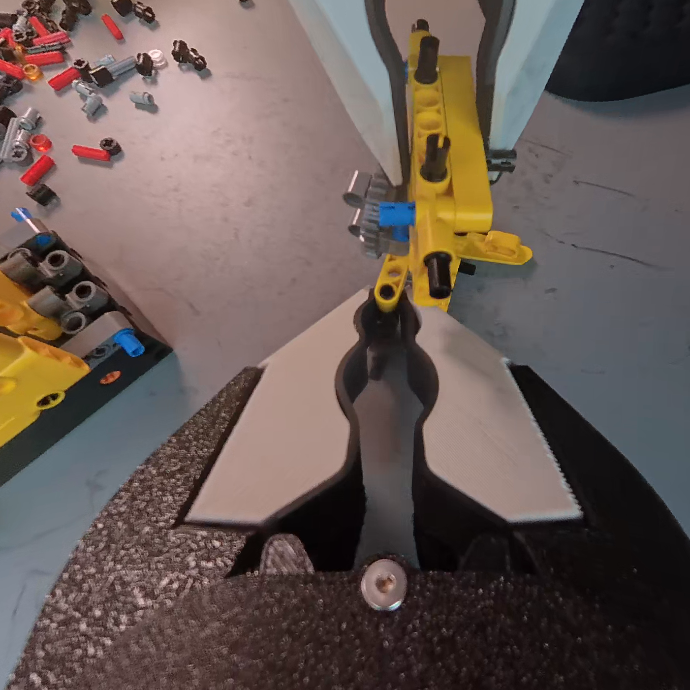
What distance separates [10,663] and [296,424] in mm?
140

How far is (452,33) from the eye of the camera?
0.216 m

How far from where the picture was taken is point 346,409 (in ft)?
0.284

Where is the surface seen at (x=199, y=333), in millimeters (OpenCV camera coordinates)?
(-59, -5, 173)

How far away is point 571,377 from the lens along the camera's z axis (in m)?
0.155

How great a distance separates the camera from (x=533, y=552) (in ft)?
0.189

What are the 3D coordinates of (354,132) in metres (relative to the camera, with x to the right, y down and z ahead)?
(0.006, -0.108, 0.200)

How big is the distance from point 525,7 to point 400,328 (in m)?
0.093

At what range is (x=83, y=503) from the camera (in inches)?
6.14

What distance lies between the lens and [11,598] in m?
0.149

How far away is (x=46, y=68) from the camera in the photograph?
22.2cm

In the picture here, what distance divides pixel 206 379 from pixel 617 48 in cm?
25.4

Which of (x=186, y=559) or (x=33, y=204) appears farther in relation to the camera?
(x=33, y=204)

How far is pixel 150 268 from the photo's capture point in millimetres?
183

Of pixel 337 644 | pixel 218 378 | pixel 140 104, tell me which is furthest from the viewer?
pixel 140 104

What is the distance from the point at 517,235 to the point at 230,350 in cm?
12.9

